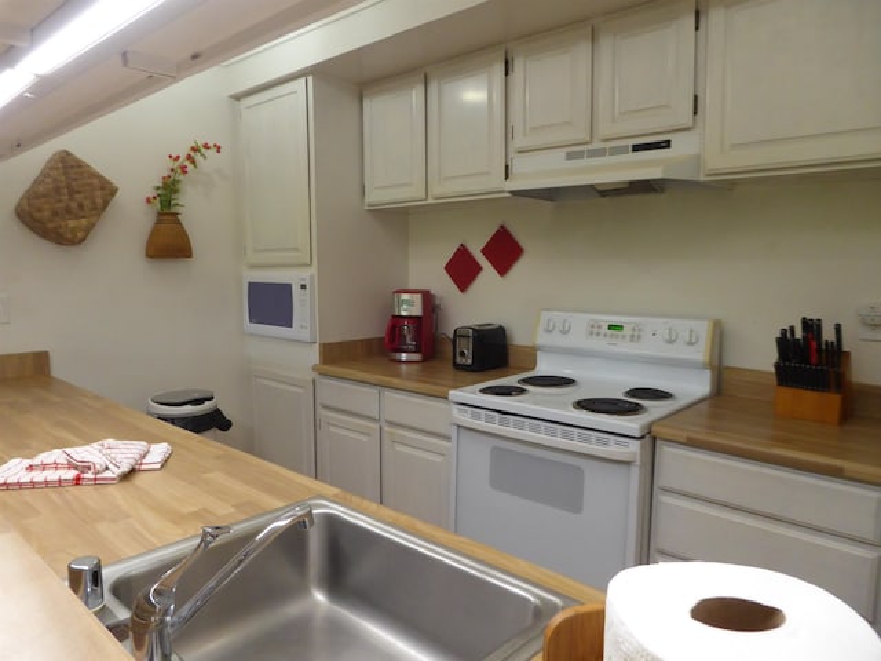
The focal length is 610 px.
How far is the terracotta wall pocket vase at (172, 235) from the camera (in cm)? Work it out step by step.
Edges: (145, 248), (192, 248)
Physical size ≈ 21.7 cm
Apparent size = 192 − 145 = 47 px
Distance = focal length × physical size ÷ apparent size = 610 × 21.7 ÷ 47 = 281.6 cm
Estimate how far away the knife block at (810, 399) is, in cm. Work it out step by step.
Edges: (774, 388), (852, 388)
Physical size ≈ 23.6 cm
Apparent size = 852 − 774 = 78 px
Distance = focal length × physical size ÷ apparent size = 610 × 23.6 ÷ 78 = 184.6 cm
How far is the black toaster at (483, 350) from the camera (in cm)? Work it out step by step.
Edges: (451, 347), (508, 347)
Physical size ≈ 24.9 cm
Apparent size = 508 − 451 = 57 px
Distance = focal length × physical size ÷ apparent size = 610 × 24.9 ÷ 57 = 266.5 cm
